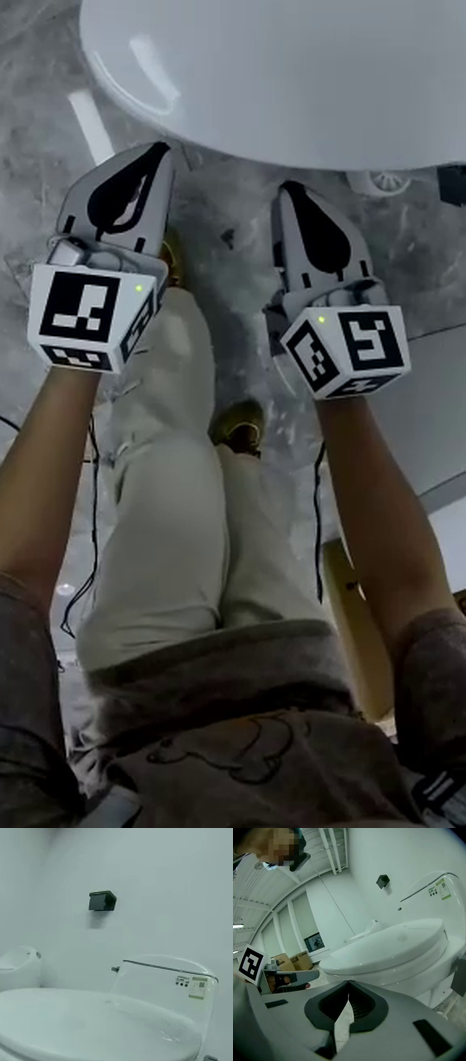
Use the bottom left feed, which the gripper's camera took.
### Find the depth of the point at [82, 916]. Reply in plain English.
The point at [82, 916] appears at a camera distance of 51.7 inches.

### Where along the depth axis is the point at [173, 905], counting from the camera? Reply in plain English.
From the viewpoint of this photo, the point at [173, 905] is 39.6 inches away.

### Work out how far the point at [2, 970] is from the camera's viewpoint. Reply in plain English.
From the viewpoint of this photo, the point at [2, 970] is 31.4 inches away.

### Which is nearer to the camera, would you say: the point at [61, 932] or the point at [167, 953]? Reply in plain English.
Of the point at [61, 932] and the point at [167, 953], the one in front from the camera's view is the point at [167, 953].

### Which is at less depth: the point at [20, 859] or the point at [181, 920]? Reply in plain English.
Comparing how far the point at [20, 859] and the point at [181, 920] are from the camera, the nearer is the point at [181, 920].

